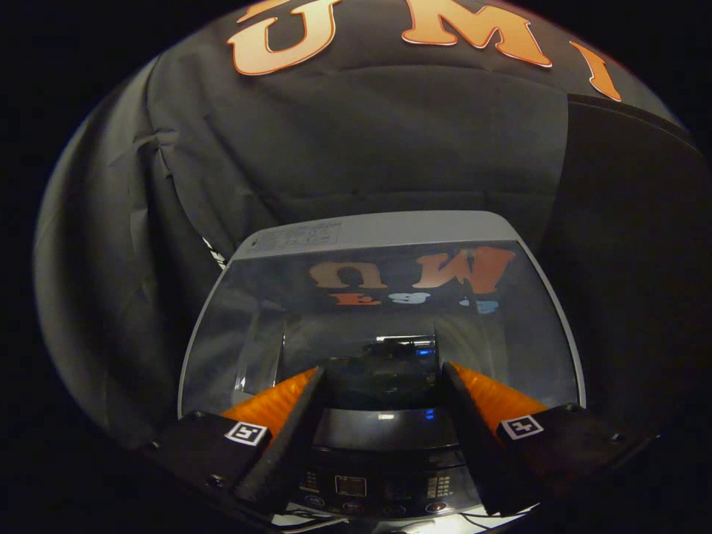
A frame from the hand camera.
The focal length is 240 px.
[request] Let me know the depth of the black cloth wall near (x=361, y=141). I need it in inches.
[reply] 19.2 inches
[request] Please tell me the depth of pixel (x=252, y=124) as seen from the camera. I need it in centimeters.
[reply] 47.5 centimeters
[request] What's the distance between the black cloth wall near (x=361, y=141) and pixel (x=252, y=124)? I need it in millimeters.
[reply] 307 millimeters
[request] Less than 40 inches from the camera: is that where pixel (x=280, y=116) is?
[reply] Yes
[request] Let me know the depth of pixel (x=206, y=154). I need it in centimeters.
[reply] 52.8 centimeters
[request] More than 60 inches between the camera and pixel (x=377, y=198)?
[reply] No
